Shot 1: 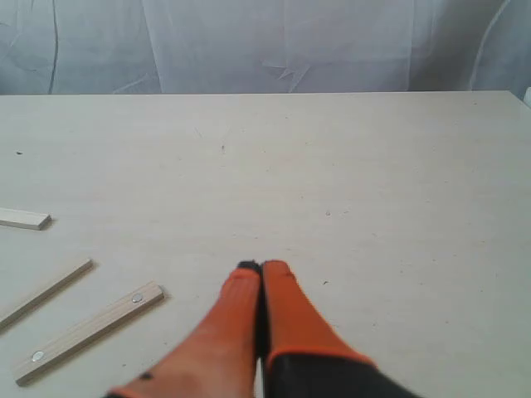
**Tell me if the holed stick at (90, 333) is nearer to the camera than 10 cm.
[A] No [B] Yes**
A

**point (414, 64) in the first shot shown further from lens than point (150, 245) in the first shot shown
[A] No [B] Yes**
B

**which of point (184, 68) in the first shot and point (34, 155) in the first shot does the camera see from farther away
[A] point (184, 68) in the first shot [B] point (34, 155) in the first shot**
A

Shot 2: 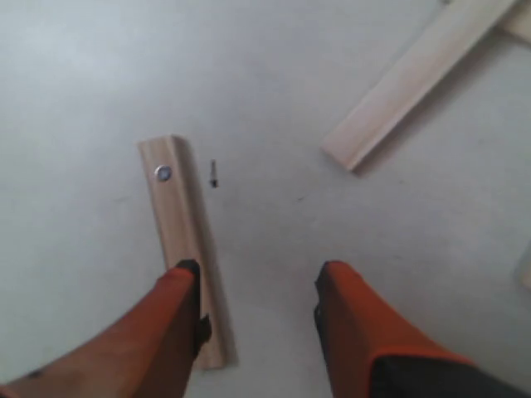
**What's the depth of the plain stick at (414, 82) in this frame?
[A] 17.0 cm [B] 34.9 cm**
A

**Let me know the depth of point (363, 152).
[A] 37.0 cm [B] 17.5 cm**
B

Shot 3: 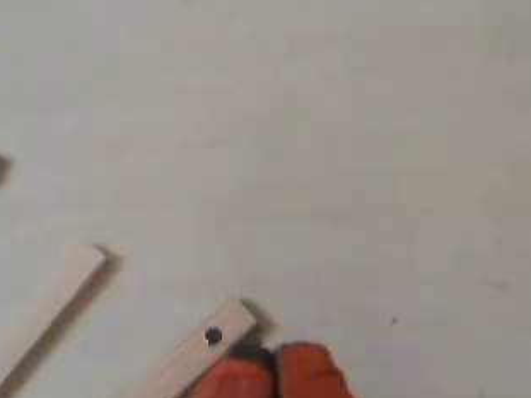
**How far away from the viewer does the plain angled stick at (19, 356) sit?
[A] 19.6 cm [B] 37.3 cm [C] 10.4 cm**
B

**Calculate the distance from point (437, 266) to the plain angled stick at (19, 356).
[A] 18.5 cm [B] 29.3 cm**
A

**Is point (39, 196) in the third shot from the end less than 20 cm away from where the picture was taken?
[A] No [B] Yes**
A

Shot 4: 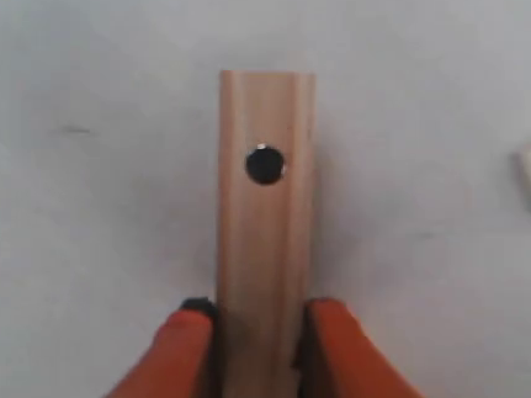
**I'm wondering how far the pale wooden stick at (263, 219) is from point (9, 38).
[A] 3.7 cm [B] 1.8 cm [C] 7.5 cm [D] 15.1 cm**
C

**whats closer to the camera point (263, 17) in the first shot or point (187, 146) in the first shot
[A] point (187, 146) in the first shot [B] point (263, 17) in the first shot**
A

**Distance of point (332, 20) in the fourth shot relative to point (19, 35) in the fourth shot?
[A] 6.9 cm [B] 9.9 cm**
A

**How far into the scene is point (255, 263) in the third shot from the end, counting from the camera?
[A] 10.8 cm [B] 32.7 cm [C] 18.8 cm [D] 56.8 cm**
C

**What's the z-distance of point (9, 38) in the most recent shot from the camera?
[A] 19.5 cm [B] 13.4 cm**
B

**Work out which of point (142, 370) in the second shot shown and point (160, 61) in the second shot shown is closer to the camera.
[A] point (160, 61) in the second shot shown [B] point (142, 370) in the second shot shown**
B

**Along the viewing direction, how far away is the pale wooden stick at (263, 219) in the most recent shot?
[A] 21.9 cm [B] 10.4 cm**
B

